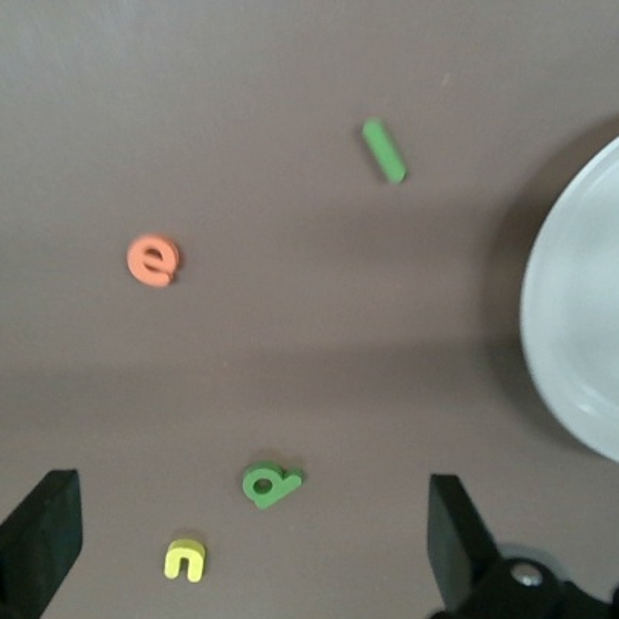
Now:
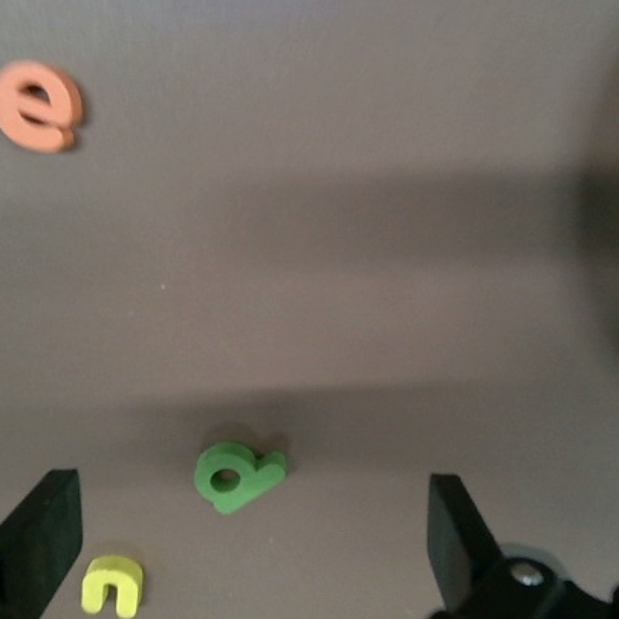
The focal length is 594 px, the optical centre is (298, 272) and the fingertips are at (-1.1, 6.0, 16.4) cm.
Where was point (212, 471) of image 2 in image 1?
[254, 480]
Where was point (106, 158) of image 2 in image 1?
[193, 289]
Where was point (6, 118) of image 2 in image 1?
[135, 267]
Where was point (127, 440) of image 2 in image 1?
[197, 459]
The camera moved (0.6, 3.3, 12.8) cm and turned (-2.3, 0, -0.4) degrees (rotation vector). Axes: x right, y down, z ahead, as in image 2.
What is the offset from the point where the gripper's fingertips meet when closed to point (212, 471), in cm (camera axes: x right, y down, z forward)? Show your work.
In image 1: (254, 480)
Lens distortion: small
Without the rotation = (254, 480) rotated by (2.3, 0, 0.4) degrees = (253, 453)
Parallax in x = 253 - 212 = 41 px
Pixels from centre = 253 - 298 = -45 px
Depth = (focal length * move right - pixels from centre * move ahead) / parallax = (594 * 0.6 - (-45) * 12.8) / 41 = (356.4 - (-576)) / 41 = 932.4 / 41 = 22.7 cm
Right of the camera = (x - centre x) * depth / focal length = (212 - 298) * 22.7 / 594 = -3.3 cm
Down from the camera = (y - centre y) * depth / focal length = (471 - 272) * 22.7 / 594 = 7.6 cm
Offset = (right, down, depth) - fingertips = (-3.3, 7.6, 22.7) - (-1.1, 6.0, 16.4) = (-2.2, 1.6, 6.3) cm
Between the fingers? no
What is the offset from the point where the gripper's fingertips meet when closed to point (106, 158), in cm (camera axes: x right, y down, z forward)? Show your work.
In image 1: (193, 289)
Lens distortion: small
Without the rotation = (193, 289) rotated by (2.3, 0, 0.4) degrees = (193, 264)
Parallax in y = 264 - 158 = 106 px
Pixels from centre = 264 - 272 = -8 px
Depth = (focal length * move down - pixels from centre * move ahead) / parallax = (594 * 3.3 - (-8) * 12.8) / 106 = (1960.2 - (-102.4)) / 106 = 2062.6 / 106 = 19.5 cm
Right of the camera = (x - centre x) * depth / focal length = (106 - 298) * 19.5 / 594 = -6.3 cm
Down from the camera = (y - centre y) * depth / focal length = (158 - 272) * 19.5 / 594 = -3.7 cm
Offset = (right, down, depth) - fingertips = (-6.3, -3.7, 19.5) - (-1.1, 6.0, 16.4) = (-5.2, -9.7, 3.1) cm
Between the fingers? no
